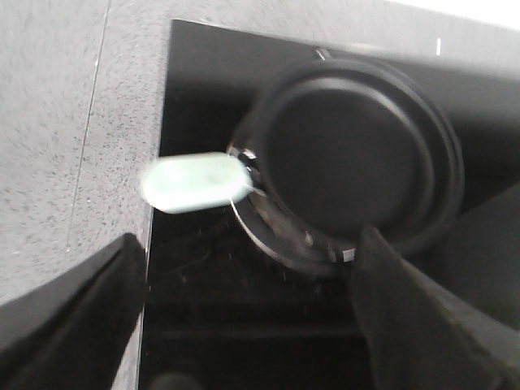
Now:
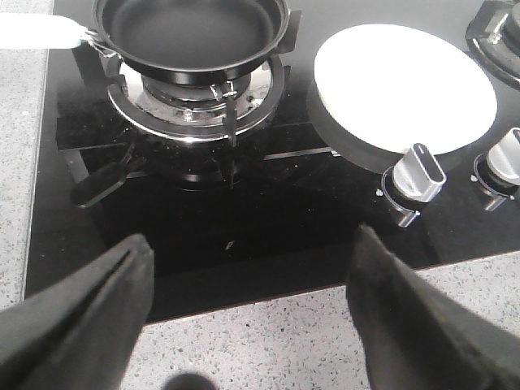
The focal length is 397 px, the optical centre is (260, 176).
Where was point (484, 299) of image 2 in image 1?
out of view
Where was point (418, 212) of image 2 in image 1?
out of view
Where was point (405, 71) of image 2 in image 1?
out of view
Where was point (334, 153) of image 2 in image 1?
hidden
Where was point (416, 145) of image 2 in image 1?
out of view
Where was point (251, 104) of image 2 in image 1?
hidden
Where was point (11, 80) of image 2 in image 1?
[108, 141]
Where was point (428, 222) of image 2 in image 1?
out of view
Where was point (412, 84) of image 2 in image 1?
out of view
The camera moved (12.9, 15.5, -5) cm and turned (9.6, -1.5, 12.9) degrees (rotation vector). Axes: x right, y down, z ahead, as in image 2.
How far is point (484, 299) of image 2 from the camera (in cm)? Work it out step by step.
Same point in image 1: out of view, so can't triangulate
Estimated depth ≈ 30.7 cm
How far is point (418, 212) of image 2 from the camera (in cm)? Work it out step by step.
Same point in image 1: out of view, so can't triangulate
Estimated depth ≈ 34.5 cm
